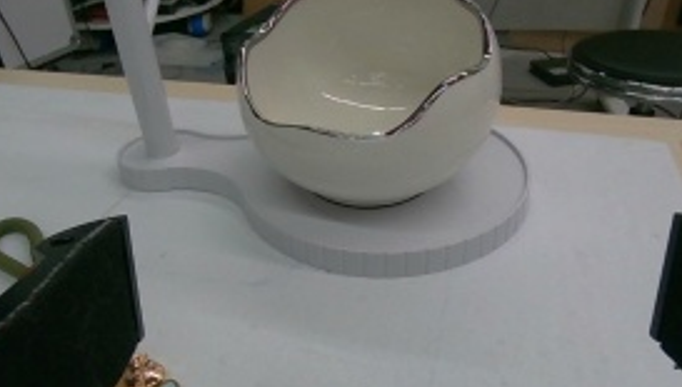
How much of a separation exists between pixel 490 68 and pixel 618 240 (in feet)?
0.370

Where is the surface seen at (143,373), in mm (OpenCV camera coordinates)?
(-79, 72, 214)

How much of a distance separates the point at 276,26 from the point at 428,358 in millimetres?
196

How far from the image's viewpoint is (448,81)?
0.233 metres

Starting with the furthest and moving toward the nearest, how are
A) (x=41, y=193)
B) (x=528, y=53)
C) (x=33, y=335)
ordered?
(x=528, y=53), (x=41, y=193), (x=33, y=335)

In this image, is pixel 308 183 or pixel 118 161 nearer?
pixel 308 183

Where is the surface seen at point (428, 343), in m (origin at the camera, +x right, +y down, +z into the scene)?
(0.037, 0.063, 0.226)

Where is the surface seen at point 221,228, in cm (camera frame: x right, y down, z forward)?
(-6.7, 2.0, 30.2)

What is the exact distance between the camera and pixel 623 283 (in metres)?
0.252

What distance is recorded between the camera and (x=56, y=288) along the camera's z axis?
0.232 ft

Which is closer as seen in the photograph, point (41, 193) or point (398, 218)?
point (398, 218)

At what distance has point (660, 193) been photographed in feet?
1.025

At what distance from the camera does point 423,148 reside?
24.3 centimetres

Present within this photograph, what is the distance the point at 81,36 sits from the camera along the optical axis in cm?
252.4

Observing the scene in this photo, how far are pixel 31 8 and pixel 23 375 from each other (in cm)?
258.7

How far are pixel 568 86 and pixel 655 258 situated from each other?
1991mm

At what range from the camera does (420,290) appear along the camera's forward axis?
0.830 feet

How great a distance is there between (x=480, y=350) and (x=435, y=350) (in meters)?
0.018

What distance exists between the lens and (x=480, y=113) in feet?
0.836

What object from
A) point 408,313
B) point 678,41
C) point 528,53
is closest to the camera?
point 408,313

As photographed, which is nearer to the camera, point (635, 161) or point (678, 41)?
point (635, 161)

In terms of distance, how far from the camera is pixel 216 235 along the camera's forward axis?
0.971ft

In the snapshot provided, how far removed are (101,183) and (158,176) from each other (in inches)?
1.76
